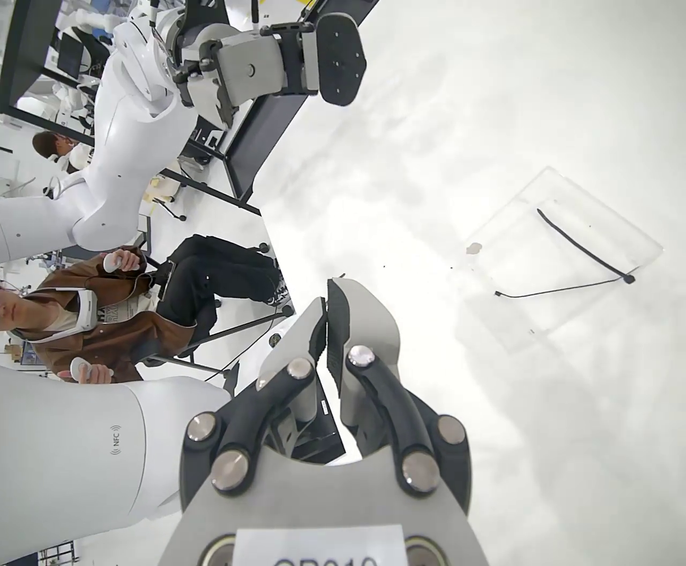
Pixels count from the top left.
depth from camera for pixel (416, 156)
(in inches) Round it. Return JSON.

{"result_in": 12}

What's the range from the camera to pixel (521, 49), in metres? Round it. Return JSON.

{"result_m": 0.24}

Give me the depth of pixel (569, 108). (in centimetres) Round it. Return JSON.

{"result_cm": 21}

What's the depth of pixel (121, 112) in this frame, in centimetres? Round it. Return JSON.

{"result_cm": 27}

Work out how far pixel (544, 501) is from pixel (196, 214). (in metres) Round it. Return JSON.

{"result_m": 2.44}

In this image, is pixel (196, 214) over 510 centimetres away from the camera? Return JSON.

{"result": false}

